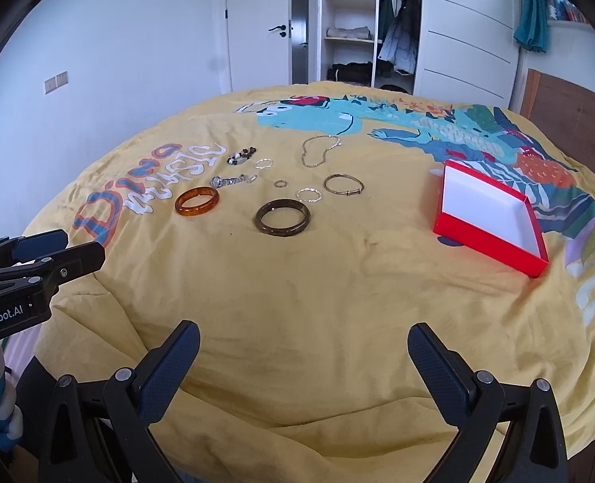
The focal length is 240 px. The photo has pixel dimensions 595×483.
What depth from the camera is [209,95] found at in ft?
6.646

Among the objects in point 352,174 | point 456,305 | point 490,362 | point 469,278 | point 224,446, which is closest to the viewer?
point 224,446

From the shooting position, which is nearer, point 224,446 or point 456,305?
point 224,446

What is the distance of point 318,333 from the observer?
214mm

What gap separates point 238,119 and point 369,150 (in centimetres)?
44.4

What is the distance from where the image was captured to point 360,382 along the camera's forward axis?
7.11 inches

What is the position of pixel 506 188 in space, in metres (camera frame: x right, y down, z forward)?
(0.422, -0.115, 0.352)

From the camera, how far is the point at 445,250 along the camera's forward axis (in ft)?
0.940

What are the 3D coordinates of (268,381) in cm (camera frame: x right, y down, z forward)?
(-2.6, 12.0, 18.5)

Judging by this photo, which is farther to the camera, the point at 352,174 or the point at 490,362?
the point at 352,174

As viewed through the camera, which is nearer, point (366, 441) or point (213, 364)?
point (366, 441)

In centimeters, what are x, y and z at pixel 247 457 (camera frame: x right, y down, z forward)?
(-3.9, 15.8, 12.5)

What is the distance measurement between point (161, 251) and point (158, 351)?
0.827 ft

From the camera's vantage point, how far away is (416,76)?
3.942 feet

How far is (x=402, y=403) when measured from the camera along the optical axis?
0.164 m

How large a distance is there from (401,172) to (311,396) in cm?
41.4

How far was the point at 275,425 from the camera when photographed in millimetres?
164

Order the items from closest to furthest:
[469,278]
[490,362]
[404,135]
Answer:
[490,362], [469,278], [404,135]

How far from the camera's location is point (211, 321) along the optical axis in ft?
0.723

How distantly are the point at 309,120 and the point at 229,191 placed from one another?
404 mm

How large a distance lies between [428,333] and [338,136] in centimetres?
56.4

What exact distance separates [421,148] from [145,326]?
2.113 feet

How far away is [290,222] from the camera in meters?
0.330
